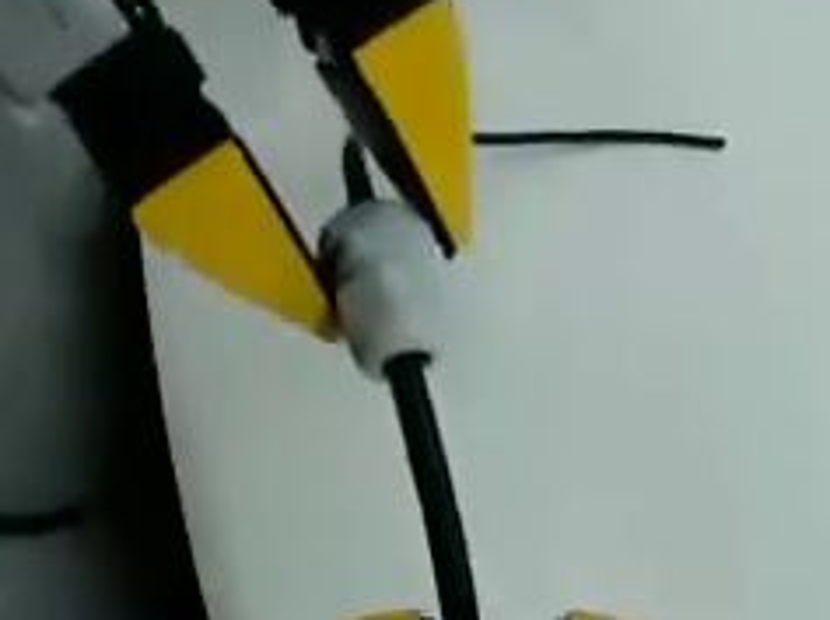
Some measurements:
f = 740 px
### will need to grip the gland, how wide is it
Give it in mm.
20 mm.

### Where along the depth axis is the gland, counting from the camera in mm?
119 mm.

